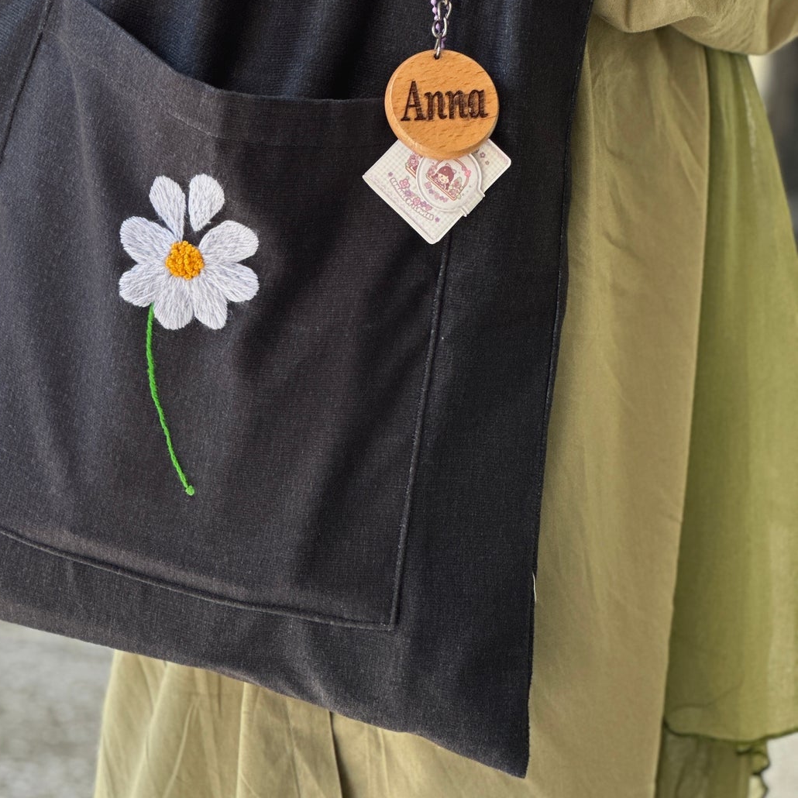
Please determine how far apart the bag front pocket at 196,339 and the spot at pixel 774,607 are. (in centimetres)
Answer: 35.4 centimetres
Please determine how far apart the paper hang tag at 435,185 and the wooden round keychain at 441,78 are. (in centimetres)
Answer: 4.6 centimetres
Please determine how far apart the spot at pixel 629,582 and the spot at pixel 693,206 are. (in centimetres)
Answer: 17.9 centimetres
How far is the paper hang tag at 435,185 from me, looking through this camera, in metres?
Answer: 1.062 metres
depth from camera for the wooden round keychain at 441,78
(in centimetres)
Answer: 106.3 centimetres
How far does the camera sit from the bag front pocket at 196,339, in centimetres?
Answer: 107.3 centimetres
